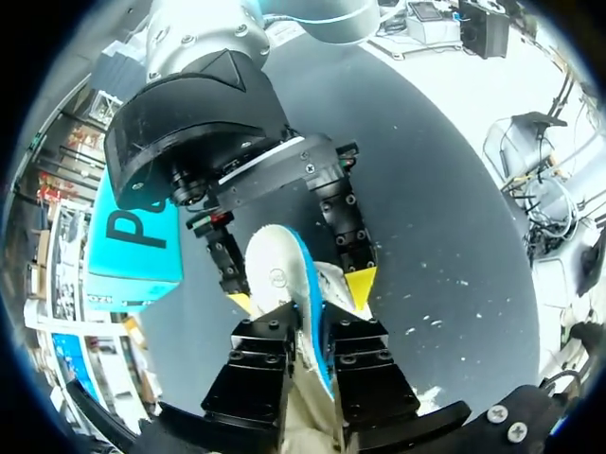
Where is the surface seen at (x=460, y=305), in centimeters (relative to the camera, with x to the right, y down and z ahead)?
(11.5, 5.6, 11.1)

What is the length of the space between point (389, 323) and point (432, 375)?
6.4 cm

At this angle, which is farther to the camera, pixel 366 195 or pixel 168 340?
pixel 168 340

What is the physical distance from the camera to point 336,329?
3.28 inches

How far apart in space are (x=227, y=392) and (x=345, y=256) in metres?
0.090

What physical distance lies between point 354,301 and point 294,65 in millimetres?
359

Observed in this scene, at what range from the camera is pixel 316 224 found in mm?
176

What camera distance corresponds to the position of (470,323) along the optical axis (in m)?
0.104

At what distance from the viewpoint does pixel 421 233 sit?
137mm

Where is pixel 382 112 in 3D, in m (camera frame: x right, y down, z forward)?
(0.076, -0.124, 0.170)

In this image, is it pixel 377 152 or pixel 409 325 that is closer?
pixel 409 325

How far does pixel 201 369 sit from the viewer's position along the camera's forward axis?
21.0 cm

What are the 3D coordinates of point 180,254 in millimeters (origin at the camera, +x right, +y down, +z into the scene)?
(-198, 35, 262)

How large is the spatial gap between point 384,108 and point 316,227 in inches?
5.73

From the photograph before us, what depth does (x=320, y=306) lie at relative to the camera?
0.109 metres

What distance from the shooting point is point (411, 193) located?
14.6 centimetres

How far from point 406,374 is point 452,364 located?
3.9cm

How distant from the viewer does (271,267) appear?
0.413ft

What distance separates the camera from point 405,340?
0.125 m

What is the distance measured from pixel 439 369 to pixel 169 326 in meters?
0.381

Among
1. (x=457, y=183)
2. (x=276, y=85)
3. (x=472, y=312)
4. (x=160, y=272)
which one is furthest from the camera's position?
(x=276, y=85)

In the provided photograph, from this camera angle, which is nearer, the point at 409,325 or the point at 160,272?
the point at 409,325

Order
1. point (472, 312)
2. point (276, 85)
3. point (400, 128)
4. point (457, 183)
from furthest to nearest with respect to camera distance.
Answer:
point (276, 85) → point (400, 128) → point (457, 183) → point (472, 312)
